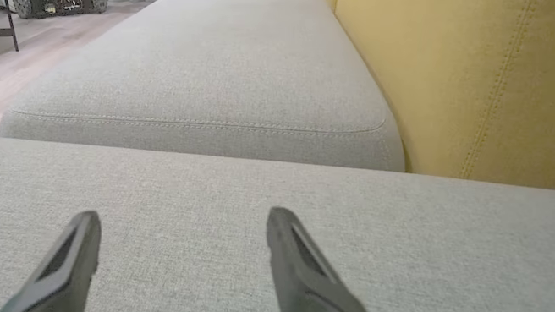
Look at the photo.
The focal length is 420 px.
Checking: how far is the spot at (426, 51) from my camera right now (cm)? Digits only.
58.8

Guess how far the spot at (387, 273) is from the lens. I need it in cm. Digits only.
23.3

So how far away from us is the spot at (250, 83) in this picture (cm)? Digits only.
57.7

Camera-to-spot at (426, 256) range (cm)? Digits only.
25.3

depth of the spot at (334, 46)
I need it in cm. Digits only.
79.6

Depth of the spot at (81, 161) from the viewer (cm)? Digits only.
33.0

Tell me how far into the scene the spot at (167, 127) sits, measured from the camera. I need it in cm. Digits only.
51.2

